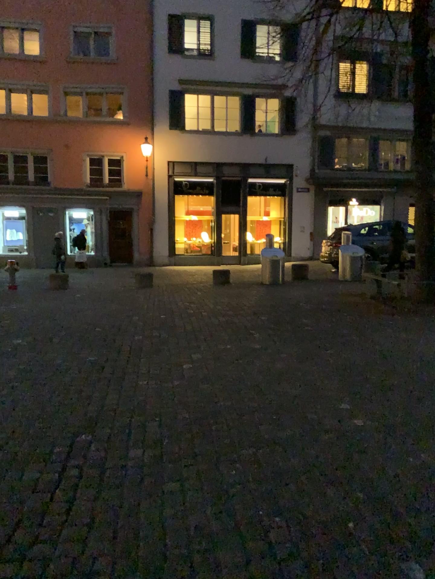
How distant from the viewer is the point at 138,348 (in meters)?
4.97

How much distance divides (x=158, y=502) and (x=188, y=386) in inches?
63.9

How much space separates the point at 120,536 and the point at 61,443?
1014 millimetres

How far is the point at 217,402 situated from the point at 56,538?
1.66 metres

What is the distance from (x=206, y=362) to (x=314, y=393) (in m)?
1.22

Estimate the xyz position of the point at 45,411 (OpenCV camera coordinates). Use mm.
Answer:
(-1187, 892, 3326)

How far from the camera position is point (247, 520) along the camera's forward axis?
82.4 inches

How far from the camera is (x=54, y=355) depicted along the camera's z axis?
15.5 feet

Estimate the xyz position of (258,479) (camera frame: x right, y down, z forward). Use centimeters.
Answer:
(21, 99, 242)

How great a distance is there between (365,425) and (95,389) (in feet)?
6.70

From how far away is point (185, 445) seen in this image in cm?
281

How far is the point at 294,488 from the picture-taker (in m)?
2.33

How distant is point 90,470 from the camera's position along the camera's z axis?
2535 mm

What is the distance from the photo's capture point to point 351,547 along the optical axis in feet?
6.29

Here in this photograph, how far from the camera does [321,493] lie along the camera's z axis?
230 centimetres

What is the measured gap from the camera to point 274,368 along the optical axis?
14.1 ft

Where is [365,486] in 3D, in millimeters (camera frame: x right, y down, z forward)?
(727, 998, 2354)
